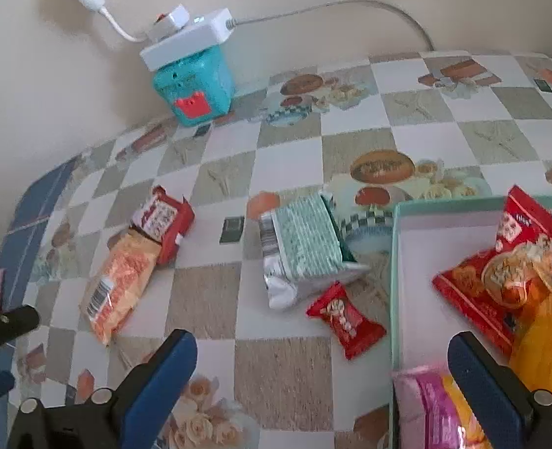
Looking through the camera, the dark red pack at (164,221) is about 25 centimeters away.
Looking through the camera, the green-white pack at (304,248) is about 19 centimeters away.
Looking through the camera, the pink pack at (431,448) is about 9 centimeters away.
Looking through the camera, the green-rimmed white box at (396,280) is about 16 centimeters away.
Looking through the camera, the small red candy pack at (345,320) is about 17 centimeters away.
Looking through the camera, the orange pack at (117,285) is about 23 centimeters away.
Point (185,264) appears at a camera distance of 25 centimeters.
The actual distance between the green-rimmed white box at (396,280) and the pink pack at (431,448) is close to 9 centimeters.
